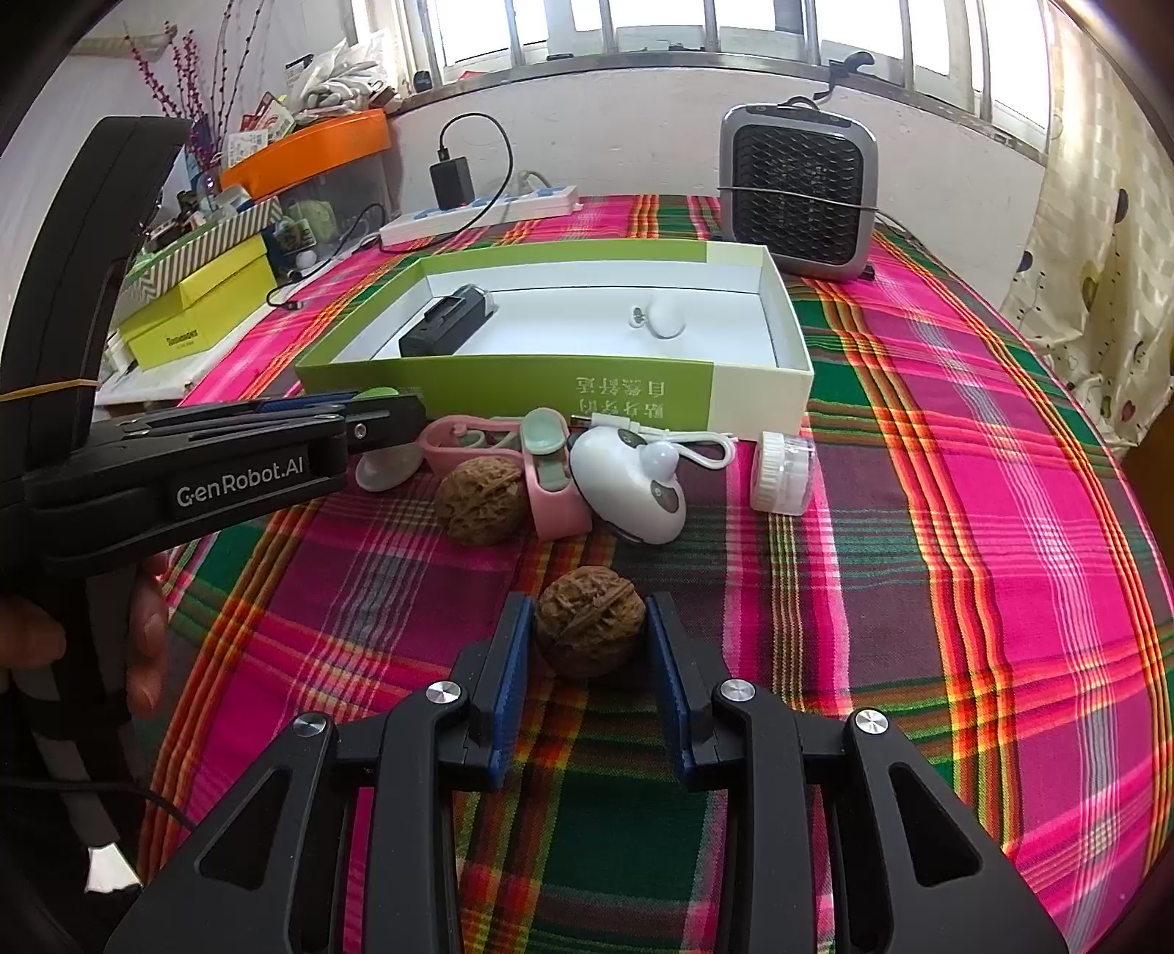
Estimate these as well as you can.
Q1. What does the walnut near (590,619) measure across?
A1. 2.9 centimeters or so.

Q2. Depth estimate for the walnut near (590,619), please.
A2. I'd say 10.7 centimeters.

